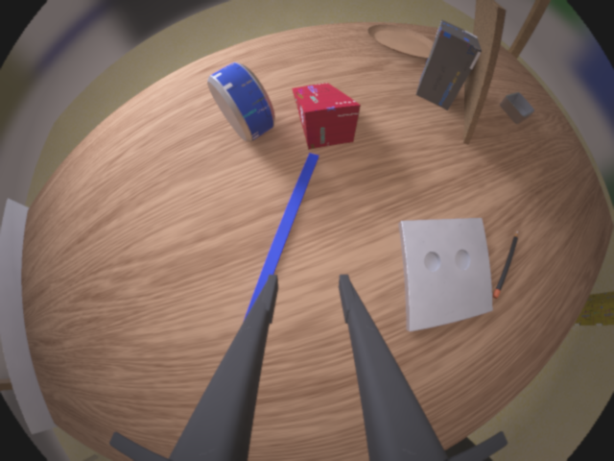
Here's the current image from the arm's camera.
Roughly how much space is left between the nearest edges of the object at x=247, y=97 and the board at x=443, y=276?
6 inches.

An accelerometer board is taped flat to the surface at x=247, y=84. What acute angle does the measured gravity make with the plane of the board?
54 deg.

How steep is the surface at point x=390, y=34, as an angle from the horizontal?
2 deg.

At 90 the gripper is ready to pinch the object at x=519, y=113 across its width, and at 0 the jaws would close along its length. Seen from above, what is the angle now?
28 deg.

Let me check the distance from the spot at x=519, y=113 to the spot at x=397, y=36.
11 inches.

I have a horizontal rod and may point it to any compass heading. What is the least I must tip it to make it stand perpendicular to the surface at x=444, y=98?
0 deg.

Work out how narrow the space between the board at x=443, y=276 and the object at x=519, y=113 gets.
10 inches.

